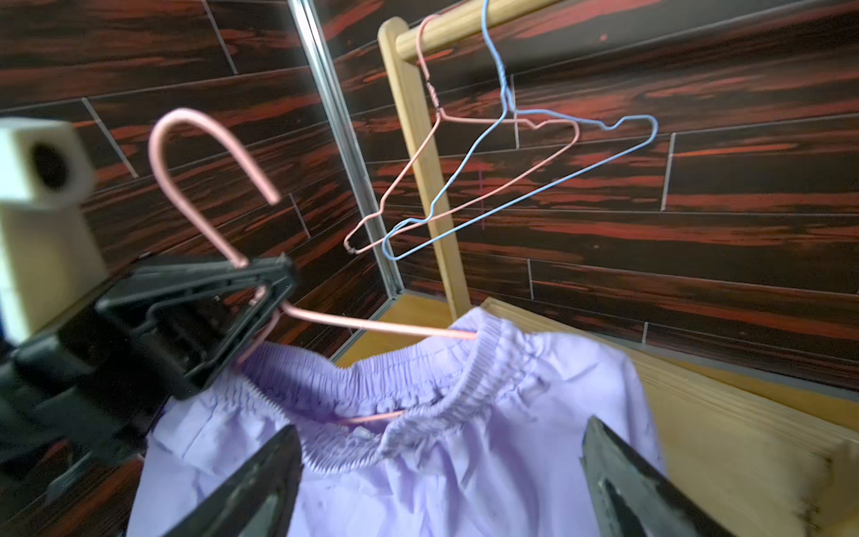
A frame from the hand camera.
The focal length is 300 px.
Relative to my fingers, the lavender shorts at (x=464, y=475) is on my right.
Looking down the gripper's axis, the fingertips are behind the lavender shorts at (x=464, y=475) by 1.9 in.
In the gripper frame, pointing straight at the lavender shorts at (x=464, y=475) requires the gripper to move down.
